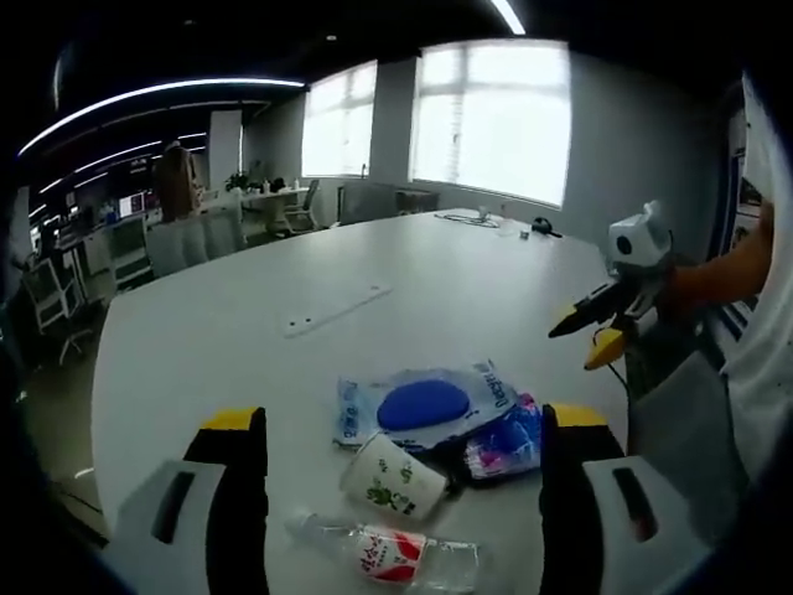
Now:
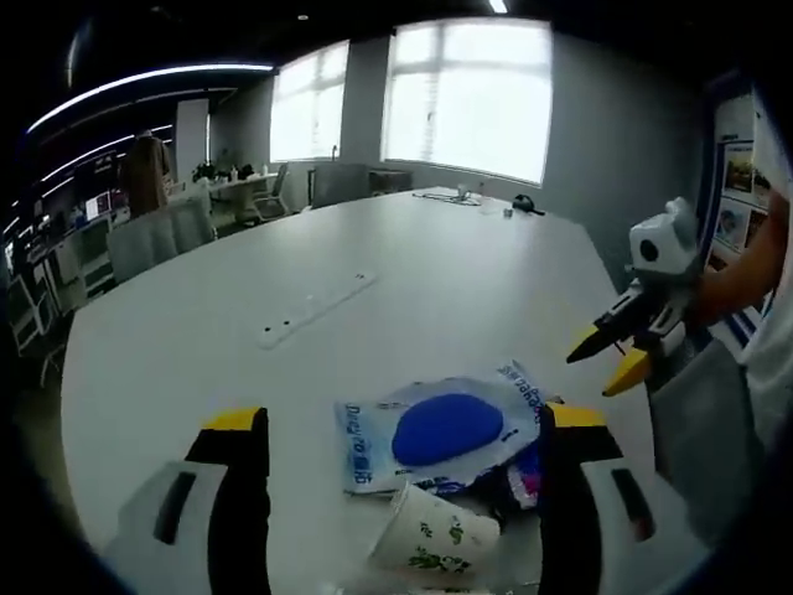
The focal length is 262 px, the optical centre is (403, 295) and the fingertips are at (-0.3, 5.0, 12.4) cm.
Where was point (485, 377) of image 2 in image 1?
[461, 369]
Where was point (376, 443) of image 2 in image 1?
[365, 410]
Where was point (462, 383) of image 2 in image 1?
[442, 373]
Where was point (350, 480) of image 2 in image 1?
[339, 434]
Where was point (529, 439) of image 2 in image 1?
[487, 419]
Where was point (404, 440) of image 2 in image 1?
[387, 410]
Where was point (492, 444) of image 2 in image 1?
[457, 420]
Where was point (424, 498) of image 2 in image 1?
[386, 443]
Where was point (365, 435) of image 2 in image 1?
[357, 403]
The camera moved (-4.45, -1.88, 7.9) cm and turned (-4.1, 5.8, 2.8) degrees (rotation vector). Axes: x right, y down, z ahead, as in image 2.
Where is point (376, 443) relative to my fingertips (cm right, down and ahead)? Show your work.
Match in image 1: (365, 410)
Lens distortion: too large to triangulate
Depth ≈ 22.1 cm
Right of the camera ≈ -2.6 cm
Down from the camera ≈ 14.1 cm
Offset = (right, down, depth) − fingertips = (-2.6, 14.1, 22.1) − (-0.3, 5.0, 12.4) = (-2.3, 9.1, 9.7) cm
Between the fingers? no
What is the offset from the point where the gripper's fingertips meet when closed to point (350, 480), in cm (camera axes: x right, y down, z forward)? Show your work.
Match in image 1: (339, 434)
Lens distortion: too large to triangulate
Depth ≈ 17.9 cm
Right of the camera ≈ -4.6 cm
Down from the camera ≈ 15.8 cm
Offset = (right, down, depth) − fingertips = (-4.6, 15.8, 17.9) − (-0.3, 5.0, 12.4) = (-4.3, 10.8, 5.5) cm
Between the fingers? no
